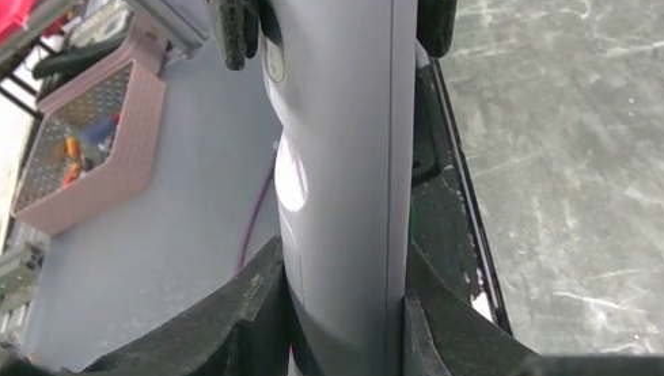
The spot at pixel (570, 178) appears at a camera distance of 37 cm.
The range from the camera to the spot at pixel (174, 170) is 64 cm.
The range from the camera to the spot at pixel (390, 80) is 8 cm.
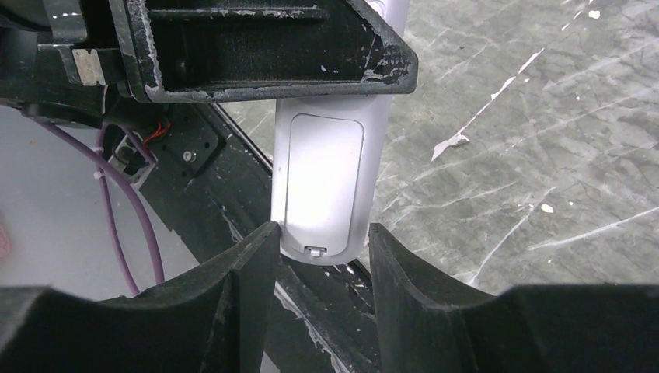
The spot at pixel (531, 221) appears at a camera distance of 25 cm.
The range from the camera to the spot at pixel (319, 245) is 15 cm.
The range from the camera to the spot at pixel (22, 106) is 25 cm.
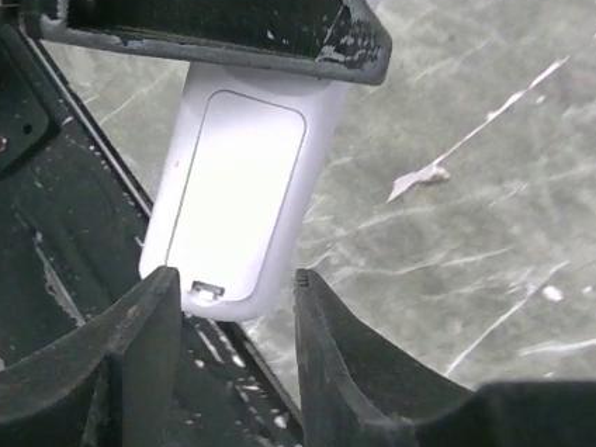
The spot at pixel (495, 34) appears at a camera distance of 32 cm.
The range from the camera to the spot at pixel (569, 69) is 31 cm.
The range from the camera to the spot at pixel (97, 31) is 13 cm.
